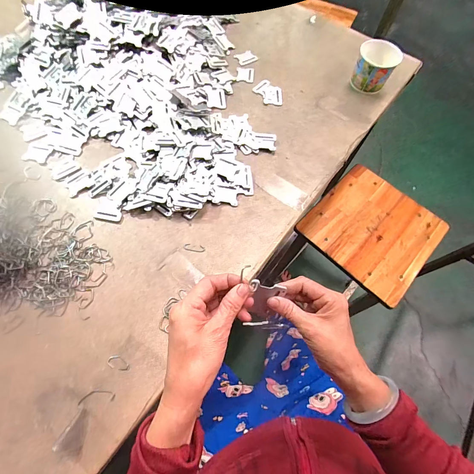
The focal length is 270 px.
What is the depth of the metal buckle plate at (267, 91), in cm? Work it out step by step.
Endpoints: (252, 91), (282, 91)
Real size ~ 7.1 cm
Apparent size = 282 - 252 = 30 px
Depth = focal length * real size / apparent size = 270 * 7.1 / 30 = 63.9 cm
